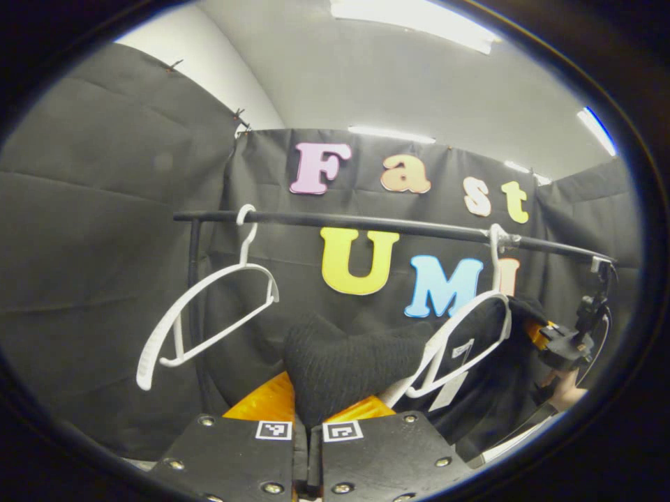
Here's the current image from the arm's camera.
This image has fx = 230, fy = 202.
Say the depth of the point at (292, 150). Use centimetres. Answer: Around 101 cm.
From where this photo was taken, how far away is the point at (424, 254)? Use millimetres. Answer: That's 897 mm.
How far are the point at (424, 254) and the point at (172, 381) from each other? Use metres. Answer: Close to 1.27 m.
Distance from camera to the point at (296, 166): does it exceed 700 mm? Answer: yep
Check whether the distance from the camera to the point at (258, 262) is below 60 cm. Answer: nope
